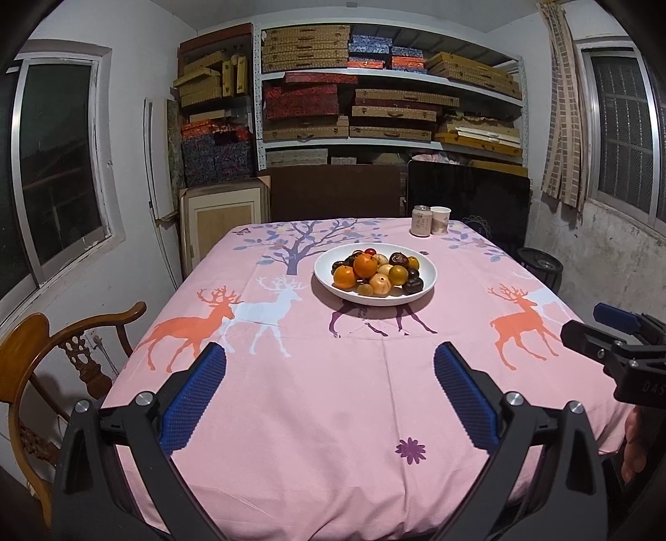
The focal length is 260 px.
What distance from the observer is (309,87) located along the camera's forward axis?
1187 millimetres

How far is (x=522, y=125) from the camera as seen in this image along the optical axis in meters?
1.307

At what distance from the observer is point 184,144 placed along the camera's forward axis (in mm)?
1463

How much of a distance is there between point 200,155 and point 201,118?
0.911ft

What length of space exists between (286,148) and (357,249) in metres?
1.199

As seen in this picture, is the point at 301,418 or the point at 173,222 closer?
the point at 301,418

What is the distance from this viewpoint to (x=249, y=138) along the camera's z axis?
1.524 metres

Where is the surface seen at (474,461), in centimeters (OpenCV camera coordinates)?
(15.8, 20.4, 18.8)

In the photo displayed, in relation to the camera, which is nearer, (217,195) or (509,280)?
(509,280)

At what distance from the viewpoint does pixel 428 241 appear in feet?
2.421

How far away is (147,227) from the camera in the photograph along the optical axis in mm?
1272

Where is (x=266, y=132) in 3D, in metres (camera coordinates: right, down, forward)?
(-0.395, -0.890, 1.404)

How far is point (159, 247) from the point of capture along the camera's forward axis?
4.616 ft

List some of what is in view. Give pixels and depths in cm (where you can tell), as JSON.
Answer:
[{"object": "pink deer-print cloth", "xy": [333, 374], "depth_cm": 32.7}, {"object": "white bowl", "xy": [428, 279]}, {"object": "dark panel", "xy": [470, 199], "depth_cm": 145.0}, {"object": "wooden chair", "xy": [95, 381]}, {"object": "drink can", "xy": [421, 220], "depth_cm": 74.9}, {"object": "paper cup", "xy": [441, 220], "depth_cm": 75.6}]

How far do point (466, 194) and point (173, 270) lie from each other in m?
2.055

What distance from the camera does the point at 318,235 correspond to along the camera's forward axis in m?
0.794

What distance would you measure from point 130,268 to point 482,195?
2.237 metres

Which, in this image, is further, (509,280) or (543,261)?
(543,261)
